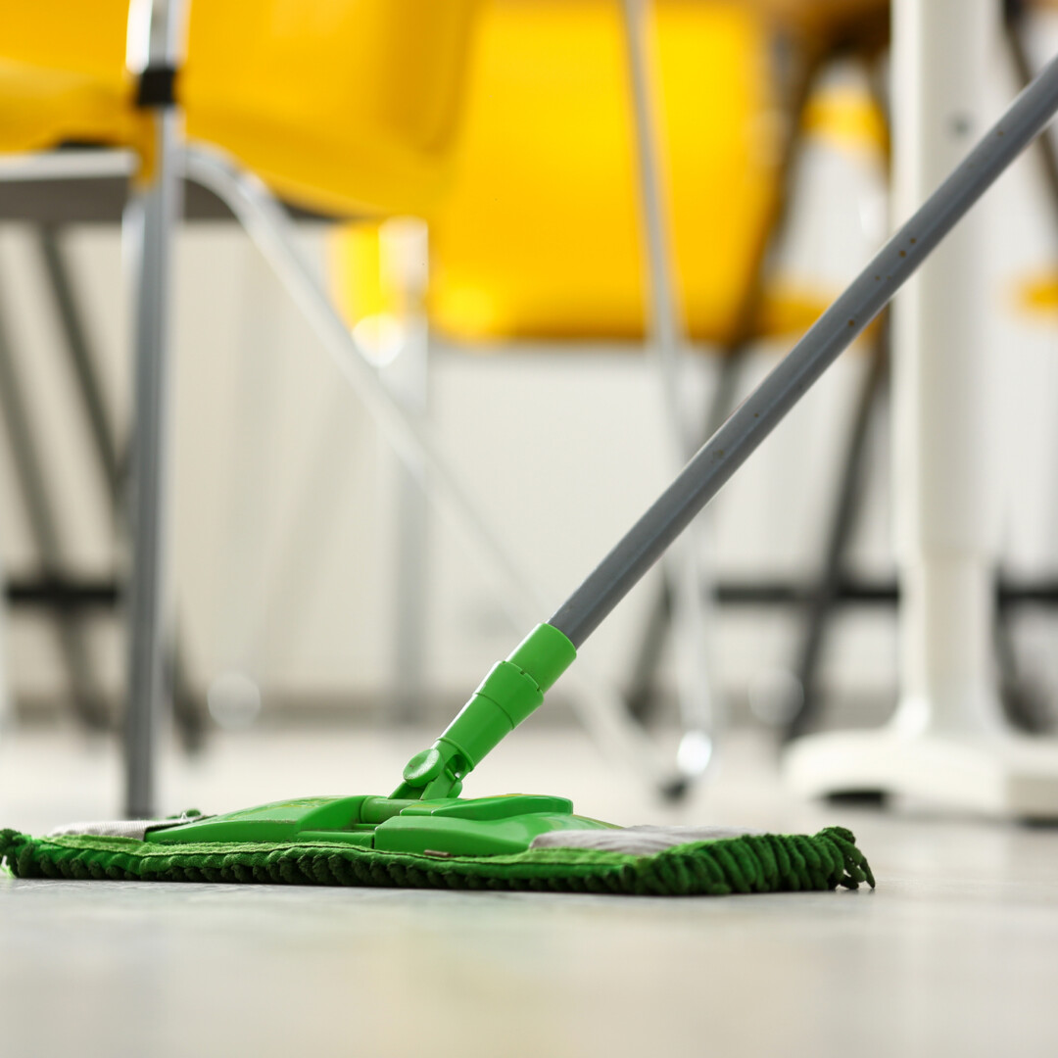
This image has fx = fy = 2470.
[request] Of the mop swivel joint and the metal chair leg @ [731, 373], name the bigger one. Answer in a sentence.
[reply] The metal chair leg is the larger one.
[request] Could a parallel gripper set to 0.014m close around the mop swivel joint?
[reply] no
[request] Of the mop swivel joint and the metal chair leg @ [731, 373], which is a longer way from the camera? Answer in a sentence.
[reply] That would be the metal chair leg.
[request] Report the point-to-point distance between the mop swivel joint @ [490, 715] and the metal chair leg @ [731, 373]. Report lengths in metres. Round it. Tell me briefly.
[reply] Around 1.3m, point to point.
